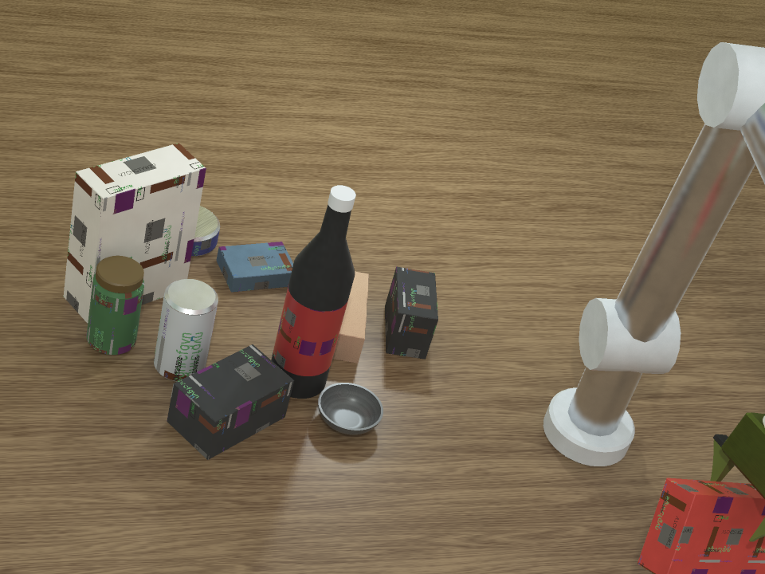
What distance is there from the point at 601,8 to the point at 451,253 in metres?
0.976

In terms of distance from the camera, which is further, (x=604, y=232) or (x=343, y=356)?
(x=604, y=232)

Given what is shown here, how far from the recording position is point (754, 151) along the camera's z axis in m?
1.433

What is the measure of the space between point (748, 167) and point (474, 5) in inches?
51.71

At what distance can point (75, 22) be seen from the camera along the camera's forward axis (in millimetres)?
2352

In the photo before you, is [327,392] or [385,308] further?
[385,308]

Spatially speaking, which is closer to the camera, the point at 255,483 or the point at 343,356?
the point at 255,483

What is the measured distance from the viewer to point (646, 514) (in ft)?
5.756

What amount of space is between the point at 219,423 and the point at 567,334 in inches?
23.40

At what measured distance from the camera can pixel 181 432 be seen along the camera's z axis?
5.514 feet

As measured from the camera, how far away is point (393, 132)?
7.568 feet

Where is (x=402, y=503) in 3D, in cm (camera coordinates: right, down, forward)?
(2.5, 26.1, 167.8)

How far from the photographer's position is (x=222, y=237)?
1.994m

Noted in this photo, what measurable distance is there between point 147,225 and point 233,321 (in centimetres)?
19.1

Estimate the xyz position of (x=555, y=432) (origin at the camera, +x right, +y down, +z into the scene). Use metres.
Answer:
(0.224, 0.188, 1.797)

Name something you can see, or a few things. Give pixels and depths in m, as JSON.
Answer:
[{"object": "bottle", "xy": [316, 300], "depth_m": 1.674}]

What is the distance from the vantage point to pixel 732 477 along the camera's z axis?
1.843m

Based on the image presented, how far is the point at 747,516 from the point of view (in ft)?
4.770
